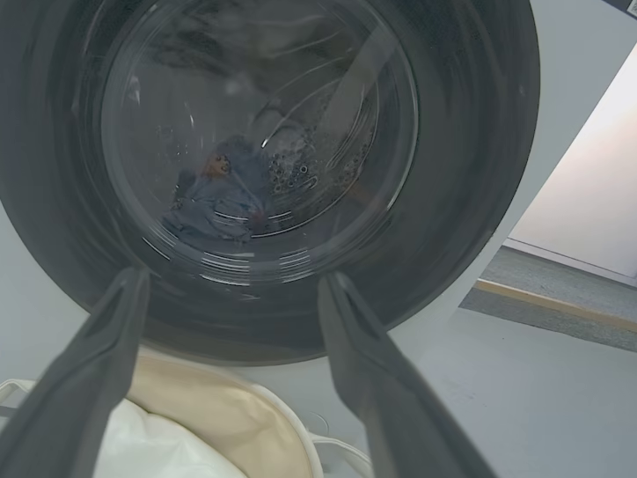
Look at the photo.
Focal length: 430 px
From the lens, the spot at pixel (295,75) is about 16.9 in away.
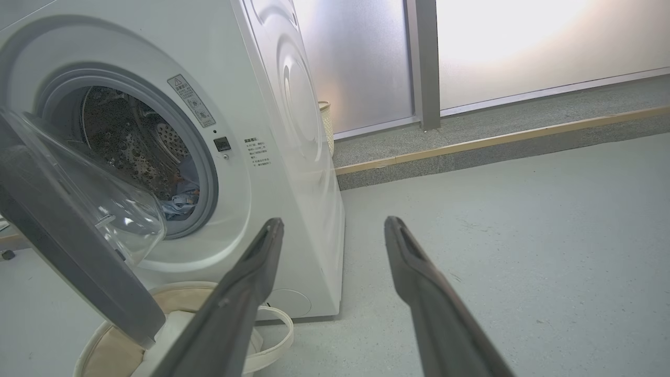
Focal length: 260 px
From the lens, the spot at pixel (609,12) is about 41.5 in away.
